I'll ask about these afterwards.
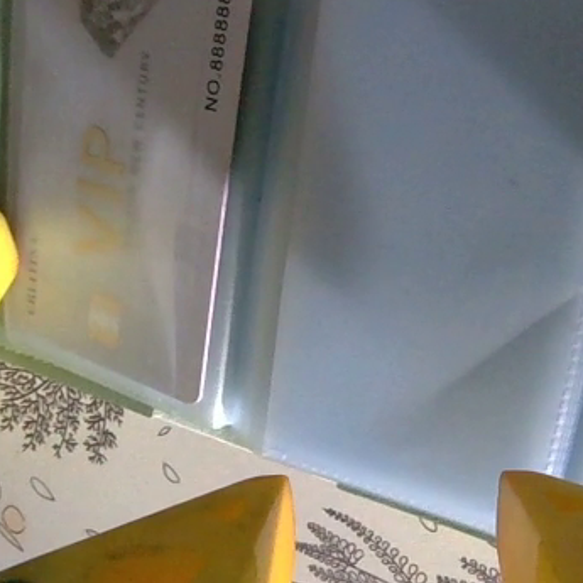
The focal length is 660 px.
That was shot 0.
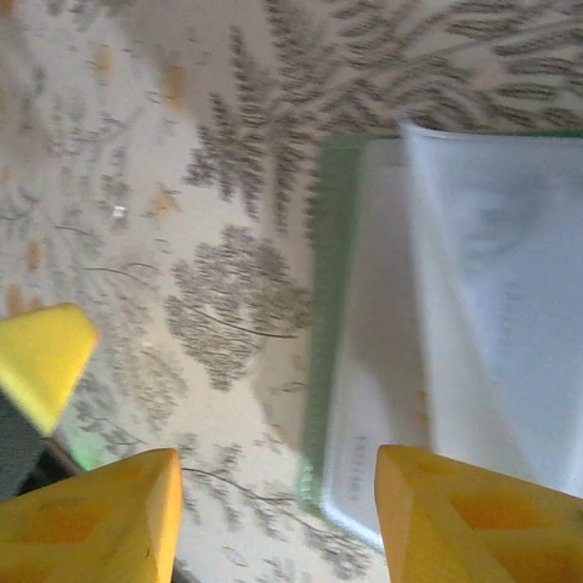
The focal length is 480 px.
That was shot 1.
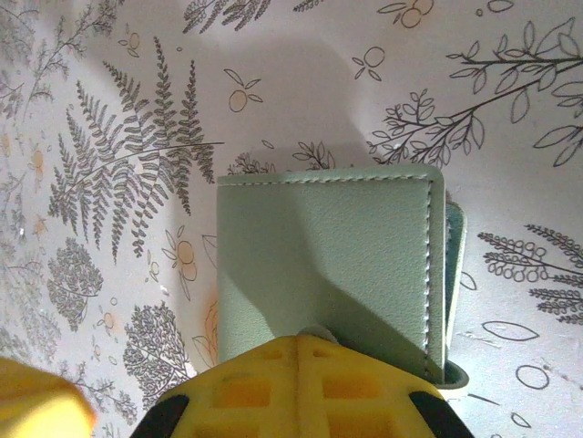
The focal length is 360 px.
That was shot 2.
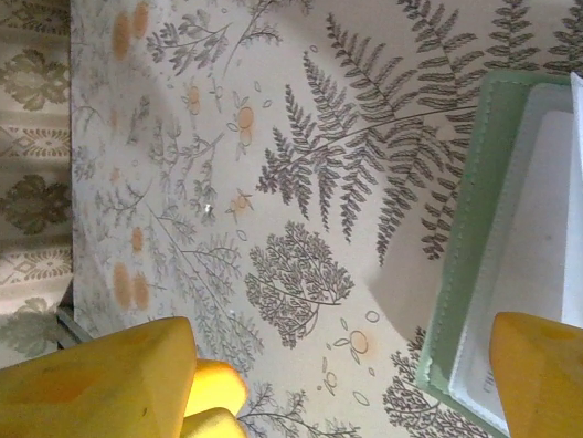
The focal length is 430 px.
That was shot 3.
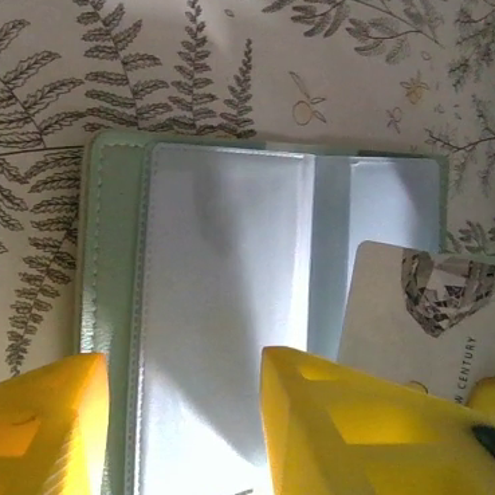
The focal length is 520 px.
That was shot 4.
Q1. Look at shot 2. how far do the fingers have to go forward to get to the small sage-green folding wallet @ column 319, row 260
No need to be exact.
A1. 12 mm

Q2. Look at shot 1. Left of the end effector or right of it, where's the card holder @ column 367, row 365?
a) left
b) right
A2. b) right

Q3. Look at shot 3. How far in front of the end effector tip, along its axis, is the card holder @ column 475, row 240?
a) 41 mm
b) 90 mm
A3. a) 41 mm

